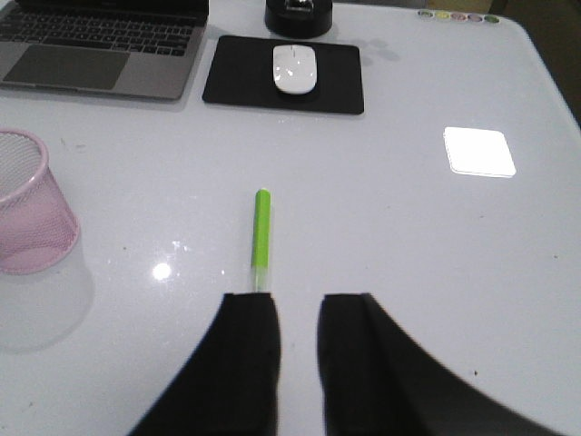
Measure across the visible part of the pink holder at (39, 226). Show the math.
True size ~ 11.7 cm
Edges: (39, 140), (39, 270)
Size in pixels = 270 - 140 = 130 px
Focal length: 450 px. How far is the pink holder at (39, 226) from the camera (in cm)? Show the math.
Depth = focal length * true size / size in pixels = 450 * 11.7 / 130 = 40.5 cm
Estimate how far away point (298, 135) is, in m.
0.541
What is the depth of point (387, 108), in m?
0.585
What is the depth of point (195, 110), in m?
0.560
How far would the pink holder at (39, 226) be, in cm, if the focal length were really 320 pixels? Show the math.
Depth = focal length * true size / size in pixels = 320 * 11.7 / 130 = 28.8 cm
